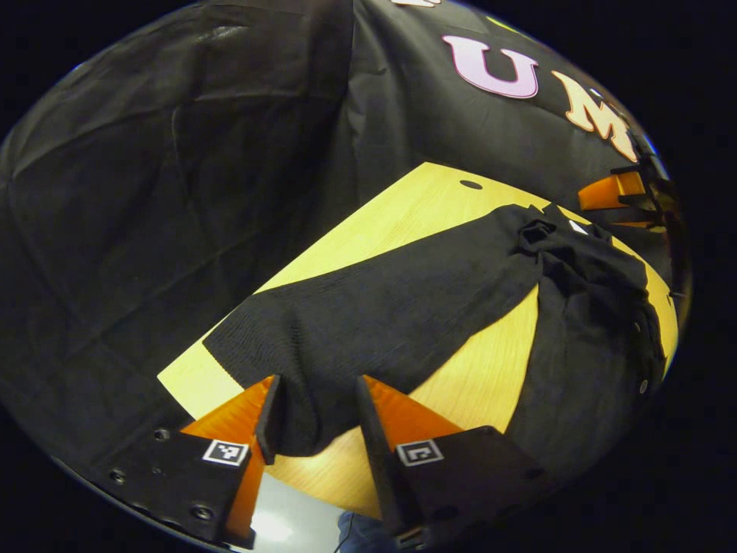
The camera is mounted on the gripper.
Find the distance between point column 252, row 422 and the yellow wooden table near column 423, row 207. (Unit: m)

Approximately 0.363m

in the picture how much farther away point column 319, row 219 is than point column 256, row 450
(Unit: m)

Approximately 0.749m

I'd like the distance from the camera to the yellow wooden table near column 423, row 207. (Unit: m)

Approximately 0.357m

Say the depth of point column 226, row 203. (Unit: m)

Approximately 0.382m

